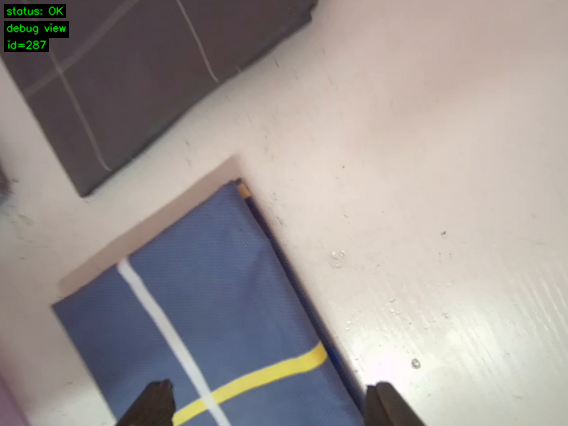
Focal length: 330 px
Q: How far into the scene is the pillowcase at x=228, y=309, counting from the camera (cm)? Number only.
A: 21.3
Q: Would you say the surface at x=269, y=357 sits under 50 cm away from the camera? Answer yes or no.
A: yes
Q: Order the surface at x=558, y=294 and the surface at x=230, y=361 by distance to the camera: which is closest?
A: surface at x=558, y=294
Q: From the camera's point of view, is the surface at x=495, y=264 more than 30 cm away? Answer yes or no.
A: no
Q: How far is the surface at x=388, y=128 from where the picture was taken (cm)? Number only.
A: 18.3
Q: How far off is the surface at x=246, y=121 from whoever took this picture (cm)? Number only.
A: 20.0
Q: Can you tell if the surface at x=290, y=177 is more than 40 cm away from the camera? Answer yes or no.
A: no
